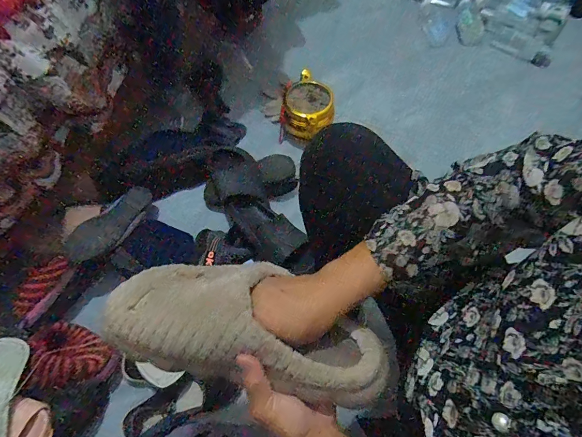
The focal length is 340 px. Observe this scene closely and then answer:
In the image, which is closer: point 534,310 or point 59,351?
point 534,310

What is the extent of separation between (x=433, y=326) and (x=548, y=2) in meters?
1.41

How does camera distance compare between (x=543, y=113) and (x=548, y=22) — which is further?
(x=548, y=22)

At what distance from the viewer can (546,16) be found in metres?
1.17

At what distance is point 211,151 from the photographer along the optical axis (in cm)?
83.5

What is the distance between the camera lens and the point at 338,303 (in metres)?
0.31

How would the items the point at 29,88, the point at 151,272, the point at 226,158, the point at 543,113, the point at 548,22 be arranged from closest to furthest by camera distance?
the point at 151,272
the point at 29,88
the point at 226,158
the point at 543,113
the point at 548,22

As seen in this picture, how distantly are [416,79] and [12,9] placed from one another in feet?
3.31

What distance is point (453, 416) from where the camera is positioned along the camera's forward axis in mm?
279

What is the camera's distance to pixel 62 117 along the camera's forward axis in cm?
61.7

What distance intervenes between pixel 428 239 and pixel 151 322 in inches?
10.30

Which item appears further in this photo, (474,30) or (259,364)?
(474,30)

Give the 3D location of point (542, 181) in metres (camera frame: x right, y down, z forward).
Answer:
(0.204, -0.030, 0.275)

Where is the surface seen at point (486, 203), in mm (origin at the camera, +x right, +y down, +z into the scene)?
(181, -14, 313)

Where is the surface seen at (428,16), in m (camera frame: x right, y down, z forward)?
(0.483, -0.708, 1.186)

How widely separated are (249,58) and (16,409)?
945mm

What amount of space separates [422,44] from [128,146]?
993 millimetres

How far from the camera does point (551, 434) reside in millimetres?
194

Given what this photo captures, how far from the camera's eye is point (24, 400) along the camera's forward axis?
0.59m

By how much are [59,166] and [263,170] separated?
413 mm

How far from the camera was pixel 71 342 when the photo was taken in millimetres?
661

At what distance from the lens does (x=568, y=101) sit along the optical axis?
1020mm

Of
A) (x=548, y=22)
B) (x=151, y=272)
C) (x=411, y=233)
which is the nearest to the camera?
(x=411, y=233)
